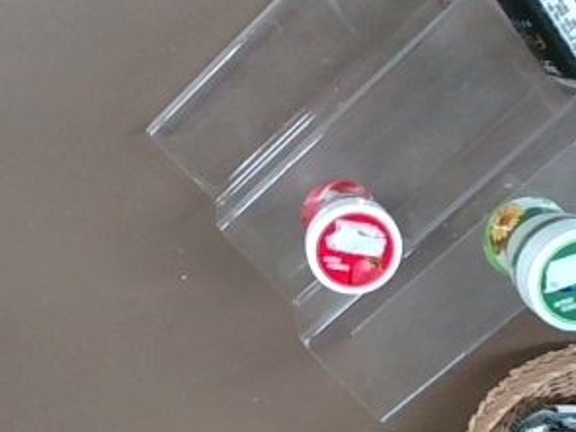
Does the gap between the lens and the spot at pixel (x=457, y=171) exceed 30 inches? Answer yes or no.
No

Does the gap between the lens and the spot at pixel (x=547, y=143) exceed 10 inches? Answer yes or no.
Yes

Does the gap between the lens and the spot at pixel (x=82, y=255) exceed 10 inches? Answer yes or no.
Yes

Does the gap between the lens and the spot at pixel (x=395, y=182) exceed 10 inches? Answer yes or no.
Yes

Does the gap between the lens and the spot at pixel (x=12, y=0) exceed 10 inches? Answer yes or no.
Yes

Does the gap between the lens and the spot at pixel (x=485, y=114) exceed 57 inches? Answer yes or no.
No

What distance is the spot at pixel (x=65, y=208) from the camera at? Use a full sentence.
Measured from the camera, the spot at pixel (x=65, y=208) is 23.6 inches away.

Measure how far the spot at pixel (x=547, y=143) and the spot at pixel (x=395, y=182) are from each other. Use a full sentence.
The segment joining the spot at pixel (x=547, y=143) and the spot at pixel (x=395, y=182) has a length of 4.5 inches.

